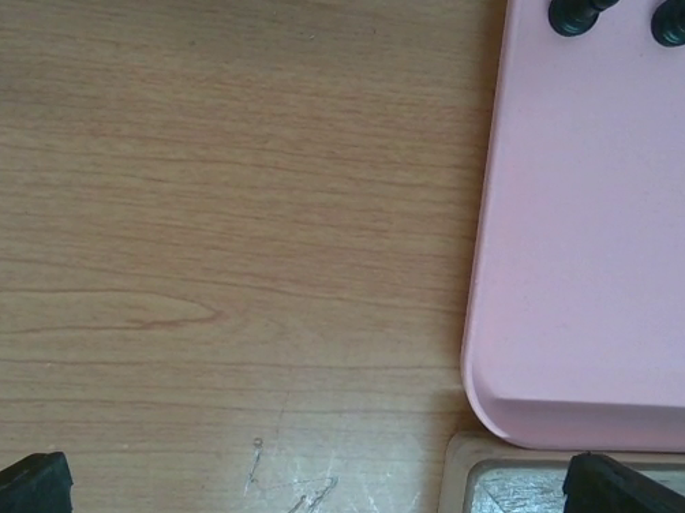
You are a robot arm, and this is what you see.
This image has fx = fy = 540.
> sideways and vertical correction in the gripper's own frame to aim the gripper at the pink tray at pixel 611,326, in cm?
11.0 cm to the right and 2.3 cm down
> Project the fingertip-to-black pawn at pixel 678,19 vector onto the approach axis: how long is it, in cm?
12.0 cm
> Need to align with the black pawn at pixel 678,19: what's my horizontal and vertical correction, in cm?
11.6 cm to the right and 8.0 cm up
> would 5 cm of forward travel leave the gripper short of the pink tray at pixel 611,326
Yes
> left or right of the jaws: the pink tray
Right
